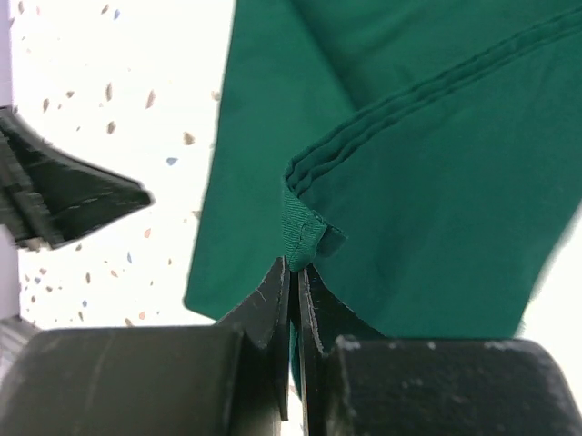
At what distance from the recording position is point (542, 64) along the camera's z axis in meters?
0.233

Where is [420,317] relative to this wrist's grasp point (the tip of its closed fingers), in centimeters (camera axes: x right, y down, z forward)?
(9.5, 5.4, 12.5)

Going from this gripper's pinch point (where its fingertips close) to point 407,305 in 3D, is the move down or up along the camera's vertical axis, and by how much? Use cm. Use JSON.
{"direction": "down", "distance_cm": 4.5}

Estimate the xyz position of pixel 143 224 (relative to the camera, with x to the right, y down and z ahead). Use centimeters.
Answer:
(-20.1, 0.1, 46.3)

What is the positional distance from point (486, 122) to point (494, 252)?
96 mm

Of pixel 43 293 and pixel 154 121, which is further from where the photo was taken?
pixel 43 293

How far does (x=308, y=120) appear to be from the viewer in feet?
1.111

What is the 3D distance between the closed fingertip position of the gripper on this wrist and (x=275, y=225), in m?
0.223

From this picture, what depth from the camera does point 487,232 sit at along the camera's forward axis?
0.858 ft

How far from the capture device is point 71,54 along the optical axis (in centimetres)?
47.3

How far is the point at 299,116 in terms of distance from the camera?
1.121ft

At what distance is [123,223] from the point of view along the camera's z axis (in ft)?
1.572

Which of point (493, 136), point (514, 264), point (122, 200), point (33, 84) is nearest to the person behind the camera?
point (493, 136)

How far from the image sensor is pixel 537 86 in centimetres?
23.6

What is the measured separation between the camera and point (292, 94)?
34.2cm

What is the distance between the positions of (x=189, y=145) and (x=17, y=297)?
49.8 cm

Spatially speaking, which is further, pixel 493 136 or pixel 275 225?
pixel 275 225

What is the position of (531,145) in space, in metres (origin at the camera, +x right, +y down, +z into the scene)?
(0.162, -0.054, 0.246)

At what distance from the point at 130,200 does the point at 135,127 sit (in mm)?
183

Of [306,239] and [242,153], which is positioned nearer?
[306,239]

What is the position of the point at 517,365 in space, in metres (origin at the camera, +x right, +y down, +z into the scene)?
(0.020, 0.013, 0.032)

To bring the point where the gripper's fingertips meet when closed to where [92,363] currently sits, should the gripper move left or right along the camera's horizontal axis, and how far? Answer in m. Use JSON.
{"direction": "left", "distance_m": 0.017}

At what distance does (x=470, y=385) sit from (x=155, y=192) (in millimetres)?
459

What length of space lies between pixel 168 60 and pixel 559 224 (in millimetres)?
414

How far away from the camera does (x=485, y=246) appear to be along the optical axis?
26.4 centimetres

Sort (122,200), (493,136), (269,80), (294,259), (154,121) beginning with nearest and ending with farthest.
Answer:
(294,259)
(493,136)
(122,200)
(269,80)
(154,121)

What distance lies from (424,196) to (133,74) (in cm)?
37.7
